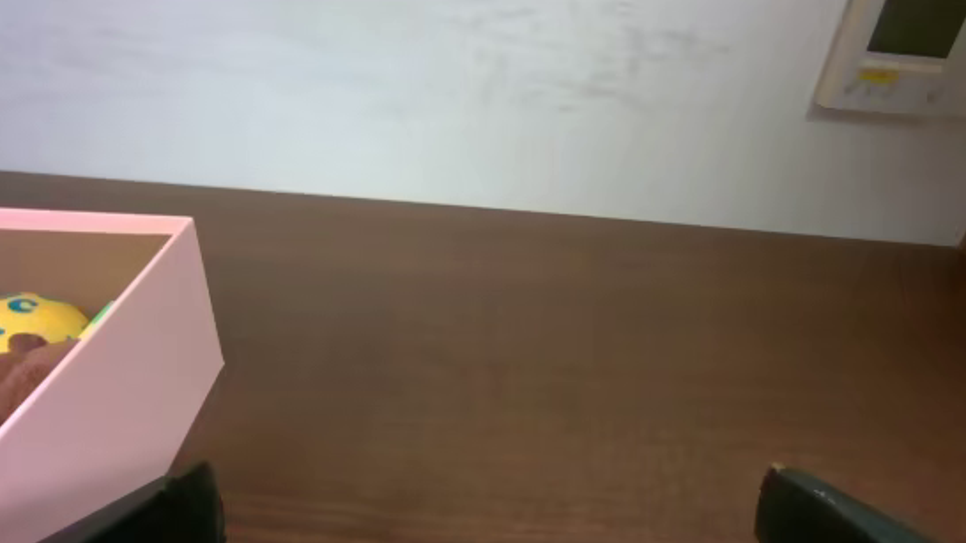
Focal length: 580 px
**Question:** Is the yellow lettered ball within a radius of 200 mm around the gripper fingertips?
**Answer:** No.

**Question:** What's the forward offset of the box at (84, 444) from the fingertips along the tool axis?
**Answer:** 101 mm.

**Question:** Sideways move to line up with the box, please.
**Answer:** Left: 161 mm.

